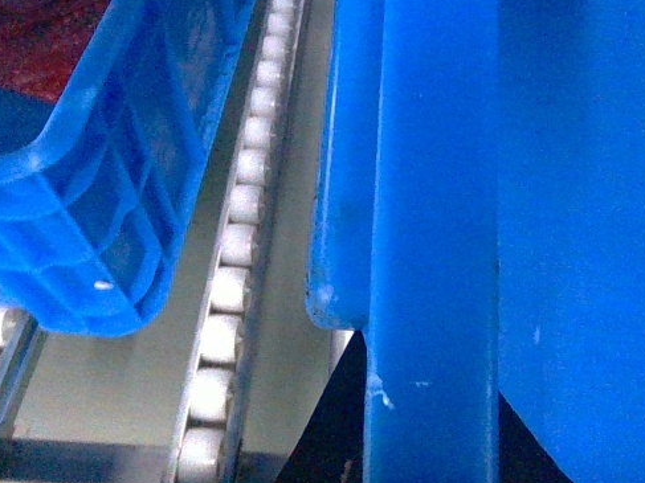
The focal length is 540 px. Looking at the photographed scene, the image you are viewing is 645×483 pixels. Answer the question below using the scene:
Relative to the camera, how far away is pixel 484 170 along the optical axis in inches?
2.56

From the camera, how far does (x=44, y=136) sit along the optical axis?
209mm

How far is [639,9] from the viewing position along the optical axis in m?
0.253

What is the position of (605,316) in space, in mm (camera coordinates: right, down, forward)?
(121, 32, 221)

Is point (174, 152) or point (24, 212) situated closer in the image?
point (24, 212)

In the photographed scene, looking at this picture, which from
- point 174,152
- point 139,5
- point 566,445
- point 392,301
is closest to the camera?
point 392,301

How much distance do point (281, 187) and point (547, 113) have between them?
24.3 cm

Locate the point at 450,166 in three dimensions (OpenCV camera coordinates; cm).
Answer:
(1.6, -0.9, 6.5)

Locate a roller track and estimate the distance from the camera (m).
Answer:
(233, 279), 0.373 m

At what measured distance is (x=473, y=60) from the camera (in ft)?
0.220

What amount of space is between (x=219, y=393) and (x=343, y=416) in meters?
0.278

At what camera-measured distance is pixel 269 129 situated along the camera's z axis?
1.490 ft

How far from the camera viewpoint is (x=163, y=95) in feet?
1.061

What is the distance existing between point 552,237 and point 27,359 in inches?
13.05

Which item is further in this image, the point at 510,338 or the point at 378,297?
the point at 510,338

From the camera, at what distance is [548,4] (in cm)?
25.4

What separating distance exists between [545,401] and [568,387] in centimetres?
1.2

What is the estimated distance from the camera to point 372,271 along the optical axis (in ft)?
0.214
